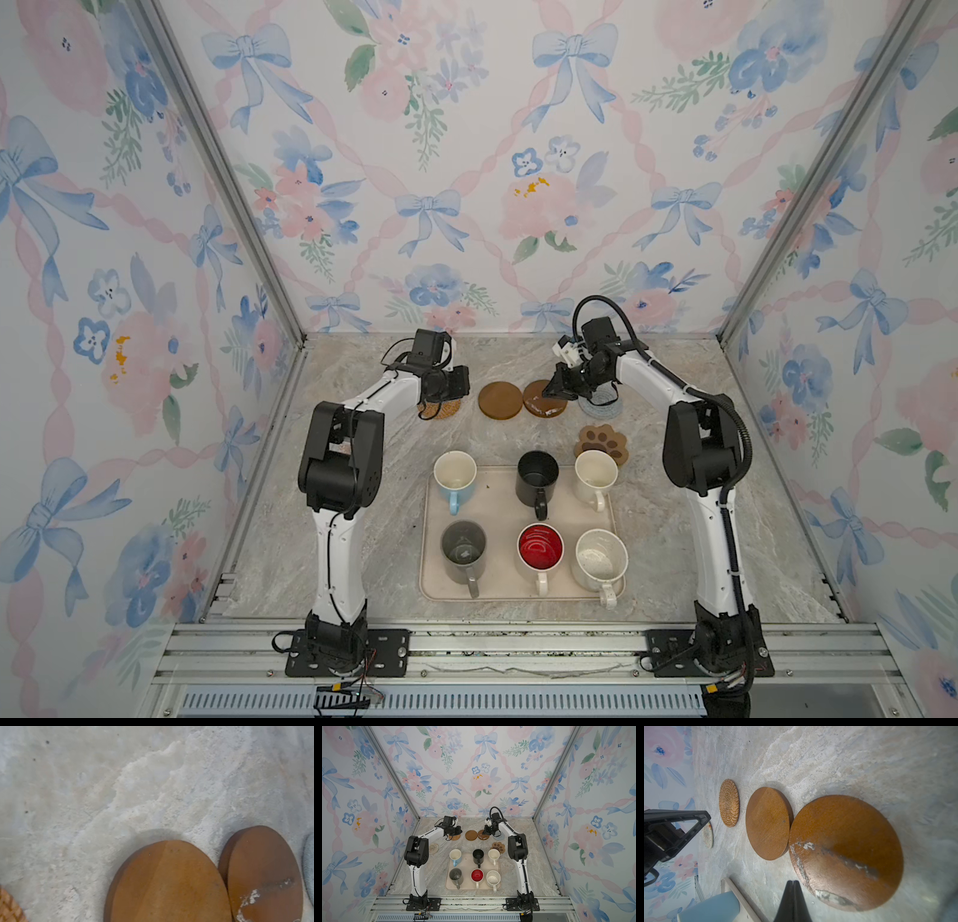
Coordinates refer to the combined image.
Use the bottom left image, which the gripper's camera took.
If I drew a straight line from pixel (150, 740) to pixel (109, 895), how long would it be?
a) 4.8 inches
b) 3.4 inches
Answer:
a
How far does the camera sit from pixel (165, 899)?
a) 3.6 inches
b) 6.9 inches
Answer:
b
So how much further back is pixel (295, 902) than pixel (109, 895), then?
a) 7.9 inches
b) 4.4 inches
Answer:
b
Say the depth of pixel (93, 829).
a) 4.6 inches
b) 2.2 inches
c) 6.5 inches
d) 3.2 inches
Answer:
c
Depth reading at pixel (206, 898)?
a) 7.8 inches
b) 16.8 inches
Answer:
a
